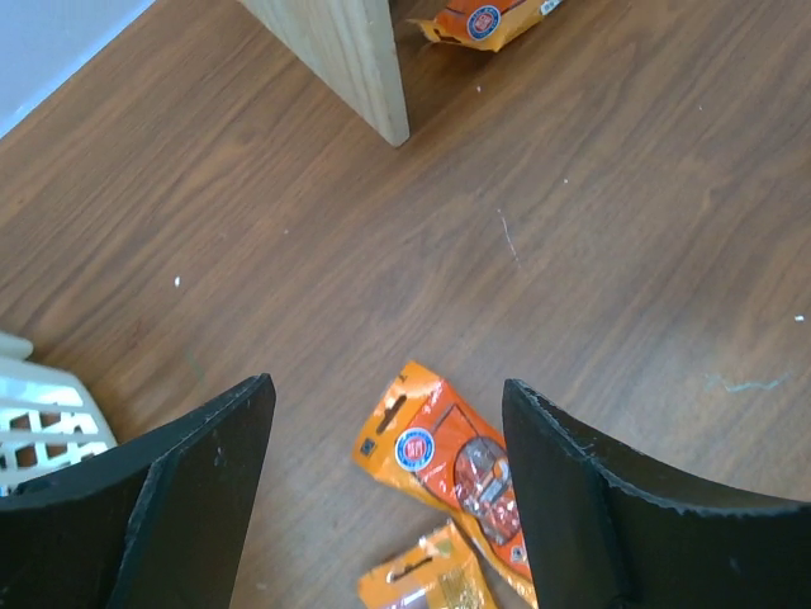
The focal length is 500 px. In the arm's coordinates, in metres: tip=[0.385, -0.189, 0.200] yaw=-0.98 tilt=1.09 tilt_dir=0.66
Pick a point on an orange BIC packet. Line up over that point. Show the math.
Orange BIC packet: pixel (423, 443)
Spot straight below the gripper: (430, 412)
Gap right in the picture ~ -0.004 m
Gap up in the picture ~ -0.018 m
Picture right, in the arm's axes = (cos(yaw), sin(yaw)) = (cos(-0.98), sin(-0.98)) = (0.557, -0.830)
Picture up, in the arm's axes = (-sin(yaw), cos(yaw)) = (0.830, 0.557)
Move = gap right * picture right + gap up * picture up = -0.004 * (0.557, -0.830) + (-0.018) * (0.830, 0.557) = (-0.017, -0.007) m
Target = tip + move = (0.385, -0.189) + (-0.017, -0.007) = (0.368, -0.196) m
Distance to move = sqrt((-0.017)**2 + (-0.007)**2) = 0.018 m
Lined up already (within 0.02 m)? 0.018 < 0.02, so yes
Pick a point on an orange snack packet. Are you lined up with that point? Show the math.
Orange snack packet: pixel (479, 24)
Spot straight below the gripper: (430, 412)
Gap right in the picture ~ 0.040 m
Gap up in the picture ~ 0.271 m
Picture right, in the arm's axes = (cos(yaw), sin(yaw)) = (cos(-0.98), sin(-0.98)) = (0.557, -0.830)
Picture up, in the arm's axes = (-sin(yaw), cos(yaw)) = (0.830, 0.557)
Move = gap right * picture right + gap up * picture up = 0.040 * (0.557, -0.830) + 0.271 * (0.830, 0.557) = (0.247, 0.118) m
Target = tip + move = (0.385, -0.189) + (0.247, 0.118) = (0.632, -0.071) m
Distance to move = sqrt(0.247**2 + 0.118**2) = 0.274 m
Lined up (within 0.02 m)? 0.274 >= 0.02, so no
